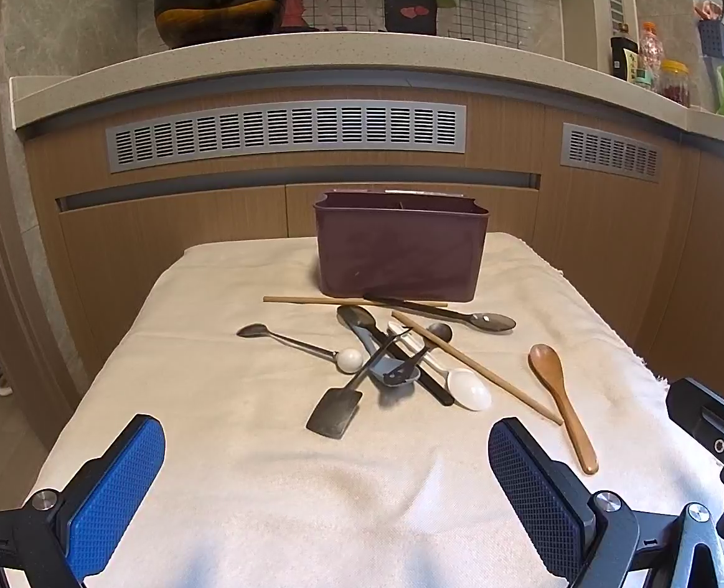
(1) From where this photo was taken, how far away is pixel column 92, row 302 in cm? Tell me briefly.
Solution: Close to 62.6 cm.
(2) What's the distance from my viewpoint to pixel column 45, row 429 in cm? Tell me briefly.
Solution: Roughly 61.0 cm from the viewpoint.
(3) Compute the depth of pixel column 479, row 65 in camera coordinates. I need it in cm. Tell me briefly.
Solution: 49.4 cm or so.
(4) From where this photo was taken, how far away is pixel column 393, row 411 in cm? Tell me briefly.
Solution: Somewhere near 27.7 cm.
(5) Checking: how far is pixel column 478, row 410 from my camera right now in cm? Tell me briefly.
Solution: Close to 27.6 cm.
